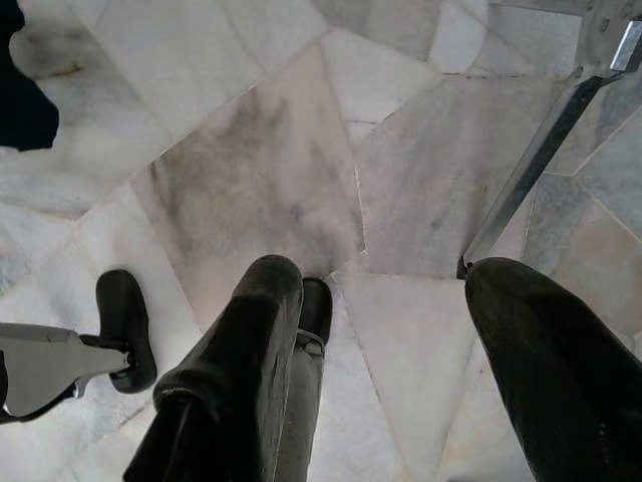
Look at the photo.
Question: Can you tell me which is farther away, the spot at pixel (483,286) or the spot at pixel (159,30)?
1) the spot at pixel (159,30) 2) the spot at pixel (483,286)
Answer: 1

Question: How much distance separates the camera from the spot at pixel (568,166)?
1) 62.4 cm 2) 28.8 cm 3) 42.4 cm
Answer: 1

Question: Assess if the spot at pixel (91,62) is at a larger distance from the camera than the spot at pixel (538,467).
1) Yes 2) No
Answer: 1

